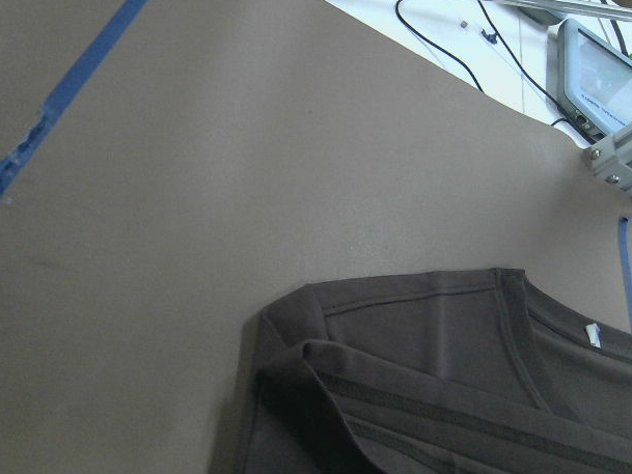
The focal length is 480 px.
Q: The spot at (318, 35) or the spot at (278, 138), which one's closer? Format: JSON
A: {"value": "spot at (278, 138)"}
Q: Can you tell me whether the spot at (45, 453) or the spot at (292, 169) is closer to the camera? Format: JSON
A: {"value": "spot at (45, 453)"}
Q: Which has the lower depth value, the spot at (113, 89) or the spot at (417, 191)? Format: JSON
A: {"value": "spot at (113, 89)"}
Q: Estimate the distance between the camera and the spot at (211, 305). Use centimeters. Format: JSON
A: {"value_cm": 22.3}
